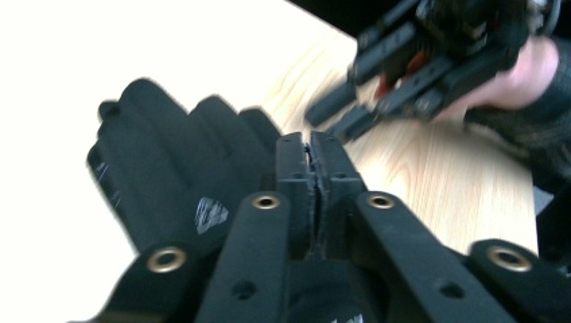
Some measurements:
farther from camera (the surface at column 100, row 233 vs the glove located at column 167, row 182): the glove located at column 167, row 182
